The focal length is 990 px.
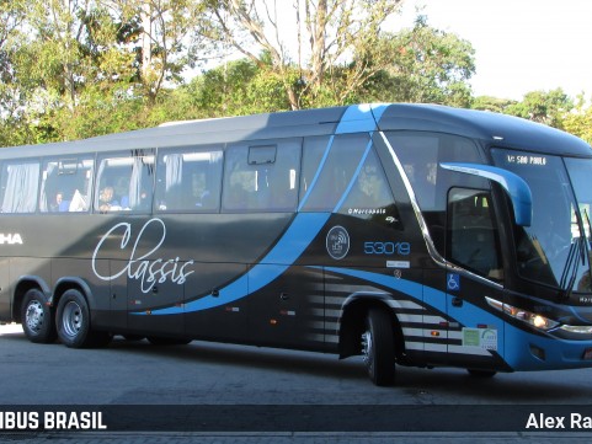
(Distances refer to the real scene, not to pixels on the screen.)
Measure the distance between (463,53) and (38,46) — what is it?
110 ft

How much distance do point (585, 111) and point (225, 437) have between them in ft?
183

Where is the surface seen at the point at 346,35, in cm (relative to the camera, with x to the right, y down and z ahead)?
(183, -676, 3575)

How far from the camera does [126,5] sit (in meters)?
38.7

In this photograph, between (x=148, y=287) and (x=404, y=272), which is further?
(x=148, y=287)

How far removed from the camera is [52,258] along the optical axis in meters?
17.1

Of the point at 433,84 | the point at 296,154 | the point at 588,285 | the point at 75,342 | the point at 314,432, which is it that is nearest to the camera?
the point at 314,432

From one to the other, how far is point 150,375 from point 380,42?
2582 cm

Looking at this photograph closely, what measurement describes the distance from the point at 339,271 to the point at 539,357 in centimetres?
290

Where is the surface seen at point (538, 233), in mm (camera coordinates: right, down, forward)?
(2628, 120, 10681)

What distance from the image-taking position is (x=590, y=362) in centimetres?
1071

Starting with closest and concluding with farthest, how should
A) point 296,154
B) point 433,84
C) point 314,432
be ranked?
1. point 314,432
2. point 296,154
3. point 433,84

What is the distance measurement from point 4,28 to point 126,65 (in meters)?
6.18

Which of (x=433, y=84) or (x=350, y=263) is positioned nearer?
(x=350, y=263)

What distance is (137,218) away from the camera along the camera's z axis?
50.9ft

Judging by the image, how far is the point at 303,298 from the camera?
42.1 feet

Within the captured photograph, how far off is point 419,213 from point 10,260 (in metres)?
9.22

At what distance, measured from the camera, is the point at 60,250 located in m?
16.9

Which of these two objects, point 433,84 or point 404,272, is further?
point 433,84

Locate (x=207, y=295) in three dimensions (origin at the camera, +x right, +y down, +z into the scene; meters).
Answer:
(-1.28, 1.07, 14.31)

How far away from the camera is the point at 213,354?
1609 cm

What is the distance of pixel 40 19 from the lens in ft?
125

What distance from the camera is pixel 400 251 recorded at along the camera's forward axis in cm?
1166
